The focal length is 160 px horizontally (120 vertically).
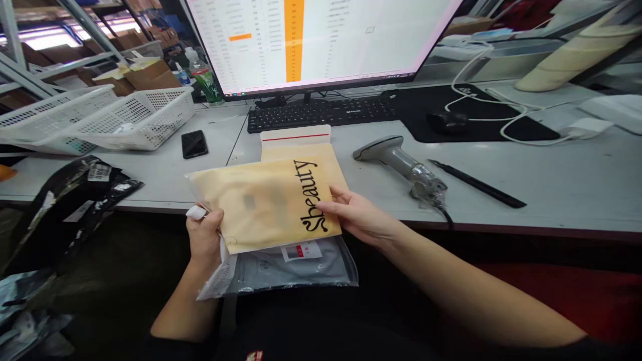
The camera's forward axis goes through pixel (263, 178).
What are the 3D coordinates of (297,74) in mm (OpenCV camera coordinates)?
(95, -381, 436)

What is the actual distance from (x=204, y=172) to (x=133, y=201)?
0.30m

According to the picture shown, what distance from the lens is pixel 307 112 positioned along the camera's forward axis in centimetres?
49.9

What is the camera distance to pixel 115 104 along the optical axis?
619 mm

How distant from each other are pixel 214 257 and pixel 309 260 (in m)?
0.18

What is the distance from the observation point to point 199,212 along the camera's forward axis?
0.791ft

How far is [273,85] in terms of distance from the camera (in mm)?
465

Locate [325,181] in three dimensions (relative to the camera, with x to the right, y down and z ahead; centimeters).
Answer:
(10.1, 0.6, 25.4)

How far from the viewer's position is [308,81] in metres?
0.45

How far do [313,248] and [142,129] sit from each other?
602mm

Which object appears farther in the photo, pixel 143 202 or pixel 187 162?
pixel 187 162

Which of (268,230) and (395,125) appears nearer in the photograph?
(268,230)

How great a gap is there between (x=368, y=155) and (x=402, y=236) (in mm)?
218

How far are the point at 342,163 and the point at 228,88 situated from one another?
0.44 m

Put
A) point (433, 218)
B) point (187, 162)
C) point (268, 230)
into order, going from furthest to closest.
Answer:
point (187, 162), point (433, 218), point (268, 230)

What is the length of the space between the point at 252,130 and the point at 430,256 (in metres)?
0.52

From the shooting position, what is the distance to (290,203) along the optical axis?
0.803ft

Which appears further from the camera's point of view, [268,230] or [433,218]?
[433,218]

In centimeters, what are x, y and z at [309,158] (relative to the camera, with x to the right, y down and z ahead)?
(7.6, -4.4, 25.7)

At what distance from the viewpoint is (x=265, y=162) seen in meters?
0.25

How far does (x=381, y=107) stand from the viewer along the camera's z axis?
18.26 inches

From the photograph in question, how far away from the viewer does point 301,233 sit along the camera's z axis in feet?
0.79

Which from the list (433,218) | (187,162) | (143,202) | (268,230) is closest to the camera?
(268,230)
